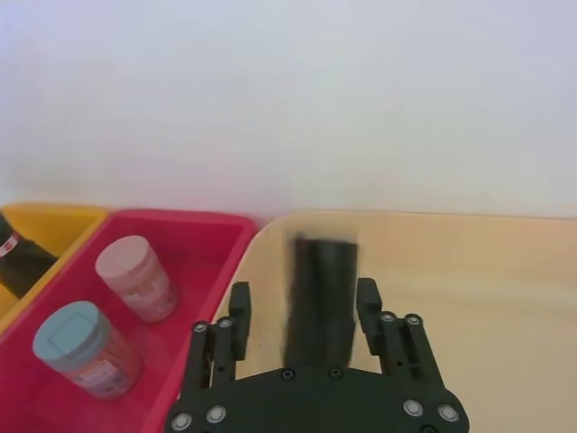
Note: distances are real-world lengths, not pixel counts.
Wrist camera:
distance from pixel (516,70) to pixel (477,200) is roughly 10 cm
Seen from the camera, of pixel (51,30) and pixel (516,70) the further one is pixel (51,30).
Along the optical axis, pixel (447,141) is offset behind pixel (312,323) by 10 cm.
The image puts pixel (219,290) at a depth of 29 cm.
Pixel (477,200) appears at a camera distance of 27 cm.
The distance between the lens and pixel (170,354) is 33 cm.
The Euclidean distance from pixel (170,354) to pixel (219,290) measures 10 cm.
